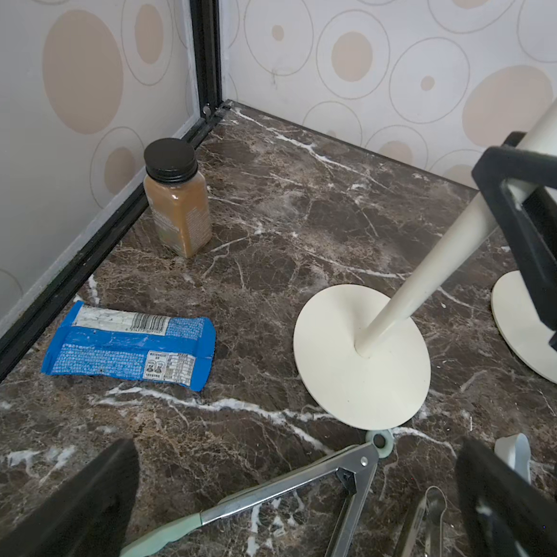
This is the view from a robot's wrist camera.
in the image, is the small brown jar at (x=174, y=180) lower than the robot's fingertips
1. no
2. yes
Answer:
1
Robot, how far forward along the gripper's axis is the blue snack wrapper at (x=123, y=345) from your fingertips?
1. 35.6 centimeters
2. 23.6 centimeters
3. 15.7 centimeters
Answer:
3
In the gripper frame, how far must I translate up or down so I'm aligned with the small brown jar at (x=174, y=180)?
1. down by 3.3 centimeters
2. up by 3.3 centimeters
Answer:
2
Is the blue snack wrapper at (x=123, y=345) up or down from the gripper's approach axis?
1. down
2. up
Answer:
1
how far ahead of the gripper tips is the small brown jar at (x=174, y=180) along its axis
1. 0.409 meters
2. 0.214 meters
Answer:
2
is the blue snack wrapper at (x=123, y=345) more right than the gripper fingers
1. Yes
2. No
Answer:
2
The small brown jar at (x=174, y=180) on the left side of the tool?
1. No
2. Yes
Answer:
2
